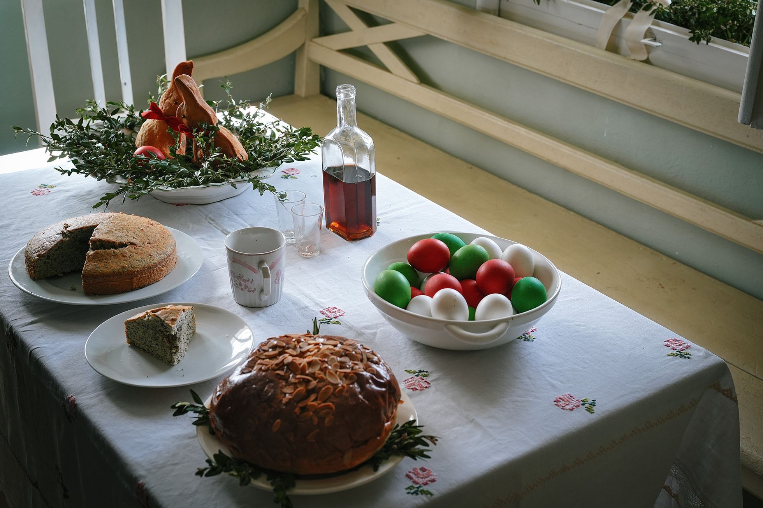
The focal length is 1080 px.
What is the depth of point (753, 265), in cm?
220.7
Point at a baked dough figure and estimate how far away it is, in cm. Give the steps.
Position in the image: (169, 109)
Opposite edges: (155, 146), (185, 62)
Apparent size = √((185 - 155)² + (146 - 62)²) = 89 px
Real size ≈ 14.9 cm
Depth = focal length × real size / apparent size = 1080 × 14.9 / 89 = 180.8 cm
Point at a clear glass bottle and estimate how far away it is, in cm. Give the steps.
Position in the image: (349, 173)
Opposite edges: (343, 84), (352, 239)
Apparent size = √((352 - 343)² + (239 - 84)²) = 155 px
Real size ≈ 23.8 cm
Depth = focal length × real size / apparent size = 1080 × 23.8 / 155 = 165.8 cm
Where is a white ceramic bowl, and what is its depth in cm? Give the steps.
Position in the image: (449, 327)
Opposite edges: (365, 292), (550, 309)
Apparent size = √((550 - 365)² + (309 - 292)²) = 186 px
Real size ≈ 23.4 cm
Depth = focal length × real size / apparent size = 1080 × 23.4 / 186 = 135.9 cm
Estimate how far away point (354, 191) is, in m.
1.651
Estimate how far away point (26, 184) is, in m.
1.854
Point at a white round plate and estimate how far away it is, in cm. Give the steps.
Position in the image: (318, 483)
Opposite edges: (207, 455), (402, 458)
Apparent size = √((402 - 207)² + (458 - 455)²) = 195 px
Real size ≈ 21.4 cm
Depth = focal length × real size / apparent size = 1080 × 21.4 / 195 = 118.5 cm
